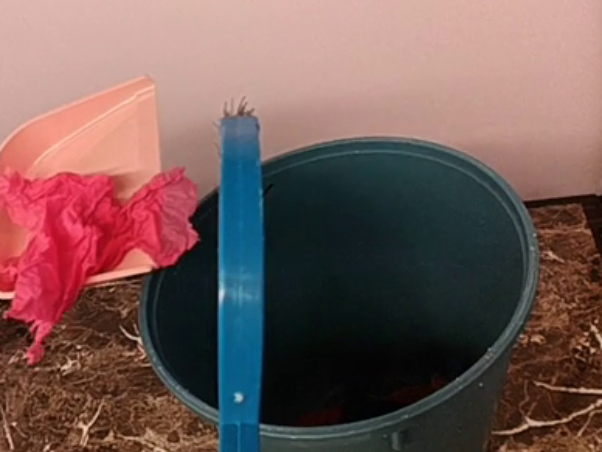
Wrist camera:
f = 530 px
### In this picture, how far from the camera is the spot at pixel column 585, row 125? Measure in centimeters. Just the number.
63.7

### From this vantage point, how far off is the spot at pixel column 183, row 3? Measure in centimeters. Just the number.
60.4

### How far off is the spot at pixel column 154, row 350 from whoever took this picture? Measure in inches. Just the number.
11.3

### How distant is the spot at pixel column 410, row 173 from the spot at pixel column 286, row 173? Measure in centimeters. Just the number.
9.5

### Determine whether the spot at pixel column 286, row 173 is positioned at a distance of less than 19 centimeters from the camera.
No.

